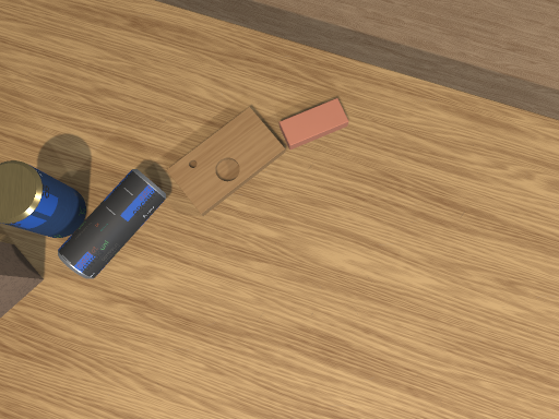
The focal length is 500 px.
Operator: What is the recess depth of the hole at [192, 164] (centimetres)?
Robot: 0.7
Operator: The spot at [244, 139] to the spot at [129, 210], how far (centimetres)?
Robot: 16.3
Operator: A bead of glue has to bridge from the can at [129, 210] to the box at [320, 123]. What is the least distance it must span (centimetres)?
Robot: 16.2
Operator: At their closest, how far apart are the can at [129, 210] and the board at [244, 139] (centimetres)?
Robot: 1.8
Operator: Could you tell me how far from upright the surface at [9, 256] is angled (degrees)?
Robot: 0
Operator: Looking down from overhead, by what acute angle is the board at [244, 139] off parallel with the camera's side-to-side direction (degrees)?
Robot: 39
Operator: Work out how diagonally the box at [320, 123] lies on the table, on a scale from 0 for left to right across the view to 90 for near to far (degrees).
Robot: 23
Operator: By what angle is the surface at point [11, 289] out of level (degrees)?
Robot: 90
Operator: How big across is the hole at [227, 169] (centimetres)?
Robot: 3.0
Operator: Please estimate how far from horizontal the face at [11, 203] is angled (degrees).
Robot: 0
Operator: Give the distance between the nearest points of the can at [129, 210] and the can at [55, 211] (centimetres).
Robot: 1.0
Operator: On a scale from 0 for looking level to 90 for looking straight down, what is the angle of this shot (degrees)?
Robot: 79
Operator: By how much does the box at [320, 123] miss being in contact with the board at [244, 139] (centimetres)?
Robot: 0.6
